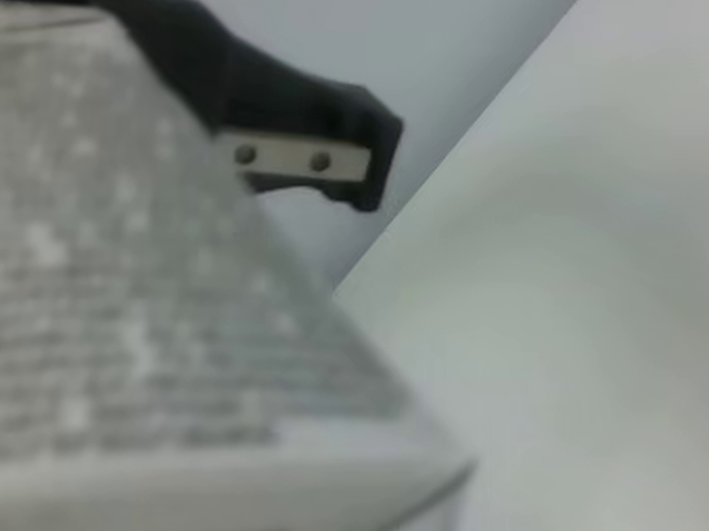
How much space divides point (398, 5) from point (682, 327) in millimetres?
250

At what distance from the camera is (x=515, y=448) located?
1.898ft

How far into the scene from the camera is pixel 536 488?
551mm

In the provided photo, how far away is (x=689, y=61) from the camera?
2.188ft

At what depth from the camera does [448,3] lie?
70.1cm

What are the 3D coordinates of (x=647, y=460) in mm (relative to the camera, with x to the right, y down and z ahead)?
(117, 78, 508)

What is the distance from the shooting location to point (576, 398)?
56.6 centimetres

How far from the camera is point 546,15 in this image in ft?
2.401

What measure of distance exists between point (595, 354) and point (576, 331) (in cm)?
2.3

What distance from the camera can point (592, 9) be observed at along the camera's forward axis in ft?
2.554

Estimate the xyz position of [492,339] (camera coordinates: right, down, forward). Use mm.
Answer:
(68, 37, 632)

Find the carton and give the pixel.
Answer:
[88,308]

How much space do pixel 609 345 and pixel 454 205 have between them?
19.8 cm

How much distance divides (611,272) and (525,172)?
12.9cm

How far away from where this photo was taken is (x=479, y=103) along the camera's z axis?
0.756 metres
